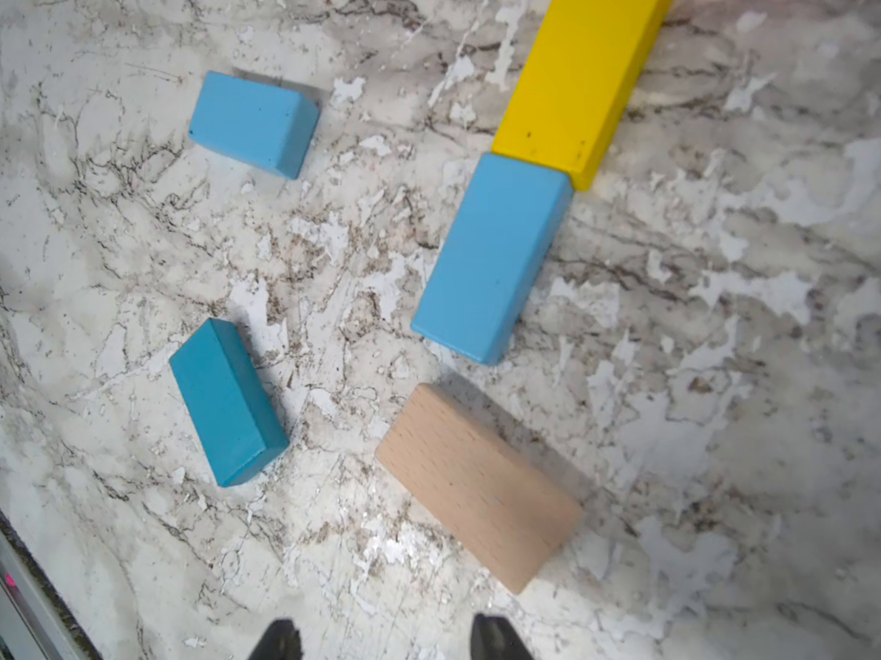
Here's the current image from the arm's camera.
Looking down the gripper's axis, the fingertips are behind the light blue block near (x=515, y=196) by 10 cm.
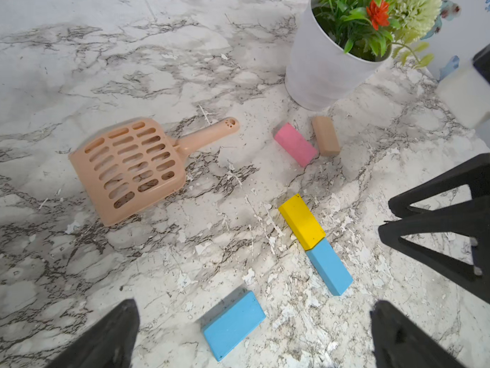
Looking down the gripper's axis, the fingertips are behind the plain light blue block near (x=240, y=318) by 9 cm.
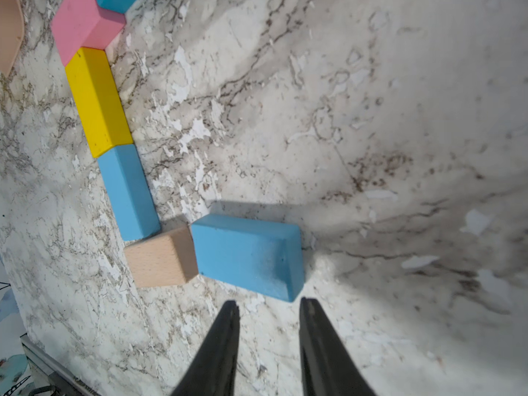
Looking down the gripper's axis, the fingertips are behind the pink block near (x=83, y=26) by 10 cm.
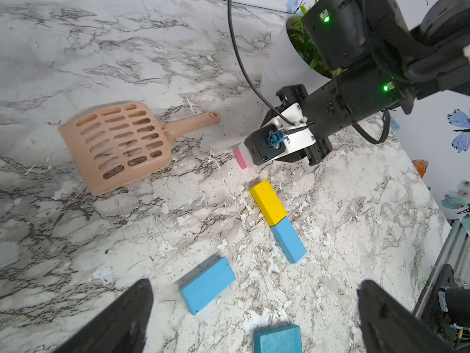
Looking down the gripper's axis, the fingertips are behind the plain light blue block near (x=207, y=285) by 9 cm.
